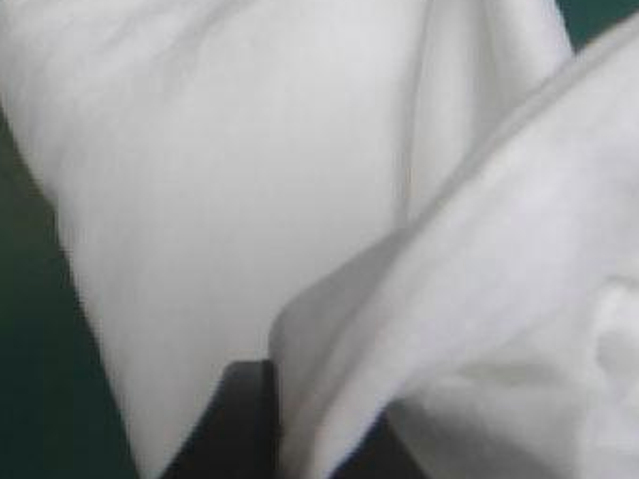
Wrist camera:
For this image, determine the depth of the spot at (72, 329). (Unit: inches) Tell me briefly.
From the lens, the spot at (72, 329) is about 10.1 inches away.
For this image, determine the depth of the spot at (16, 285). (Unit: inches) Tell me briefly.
From the lens, the spot at (16, 285) is about 10.3 inches away.
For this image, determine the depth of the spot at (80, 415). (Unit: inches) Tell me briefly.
From the lens, the spot at (80, 415) is about 9.9 inches away.
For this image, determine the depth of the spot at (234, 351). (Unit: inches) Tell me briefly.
From the lens, the spot at (234, 351) is about 7.7 inches away.
